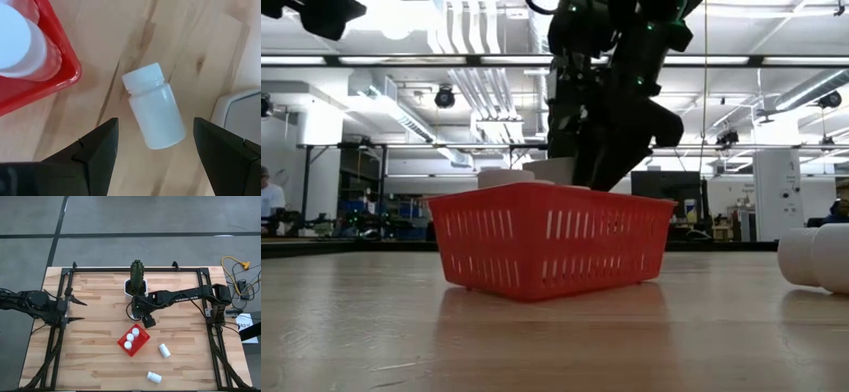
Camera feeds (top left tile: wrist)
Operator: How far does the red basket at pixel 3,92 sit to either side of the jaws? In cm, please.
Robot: left: 13.3 centimetres
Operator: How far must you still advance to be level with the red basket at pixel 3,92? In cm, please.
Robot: 4.8 centimetres
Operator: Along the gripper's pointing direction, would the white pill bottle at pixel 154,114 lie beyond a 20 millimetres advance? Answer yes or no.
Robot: yes
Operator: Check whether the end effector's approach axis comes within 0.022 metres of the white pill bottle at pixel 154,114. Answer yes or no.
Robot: yes
